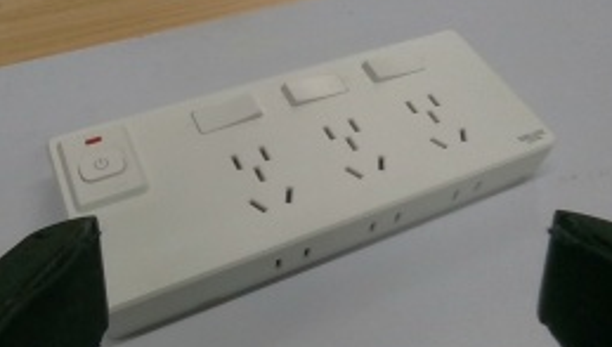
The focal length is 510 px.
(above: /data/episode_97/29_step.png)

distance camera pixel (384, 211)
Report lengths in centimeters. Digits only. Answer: 21.3
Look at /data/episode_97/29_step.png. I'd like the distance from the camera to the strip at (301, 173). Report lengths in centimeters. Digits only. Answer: 21.6
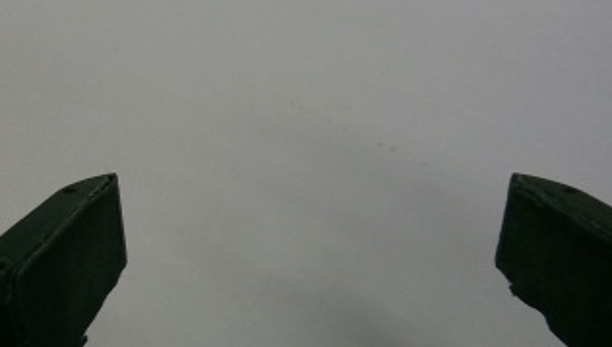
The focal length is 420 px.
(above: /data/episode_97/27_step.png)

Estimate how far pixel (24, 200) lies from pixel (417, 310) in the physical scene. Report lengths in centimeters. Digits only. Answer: 15.1
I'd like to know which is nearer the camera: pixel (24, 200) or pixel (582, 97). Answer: pixel (24, 200)
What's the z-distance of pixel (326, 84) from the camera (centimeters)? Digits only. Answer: 21.1
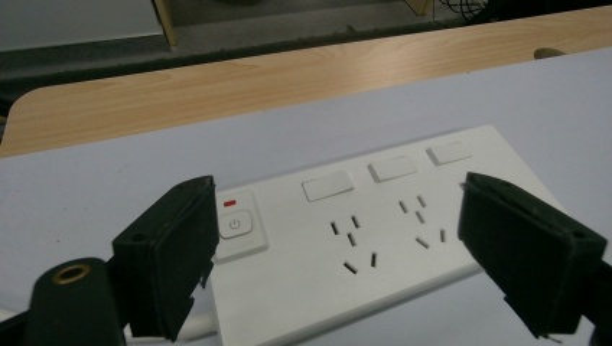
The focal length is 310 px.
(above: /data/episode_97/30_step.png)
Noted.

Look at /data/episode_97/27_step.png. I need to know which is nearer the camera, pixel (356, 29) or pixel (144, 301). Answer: pixel (144, 301)
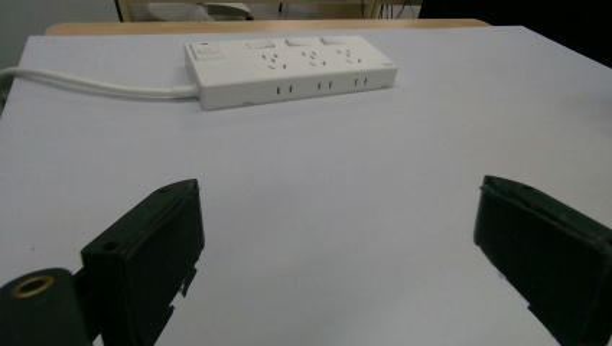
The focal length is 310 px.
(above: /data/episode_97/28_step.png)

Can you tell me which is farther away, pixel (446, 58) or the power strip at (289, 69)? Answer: pixel (446, 58)
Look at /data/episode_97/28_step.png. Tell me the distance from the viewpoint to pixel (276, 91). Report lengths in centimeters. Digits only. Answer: 29.7
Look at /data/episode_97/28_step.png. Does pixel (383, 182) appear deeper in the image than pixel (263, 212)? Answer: yes
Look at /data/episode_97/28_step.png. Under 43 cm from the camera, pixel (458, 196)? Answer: yes
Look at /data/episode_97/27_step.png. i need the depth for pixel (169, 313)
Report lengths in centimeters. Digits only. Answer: 13.5
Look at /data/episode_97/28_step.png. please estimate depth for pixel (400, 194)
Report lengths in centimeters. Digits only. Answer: 24.0
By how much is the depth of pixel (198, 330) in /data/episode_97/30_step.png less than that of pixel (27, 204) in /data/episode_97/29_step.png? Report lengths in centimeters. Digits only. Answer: 6.2
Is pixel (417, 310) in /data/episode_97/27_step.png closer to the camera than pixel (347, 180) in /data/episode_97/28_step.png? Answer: yes
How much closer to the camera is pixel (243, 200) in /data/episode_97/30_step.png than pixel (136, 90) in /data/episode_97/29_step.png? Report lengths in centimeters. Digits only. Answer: 8.8
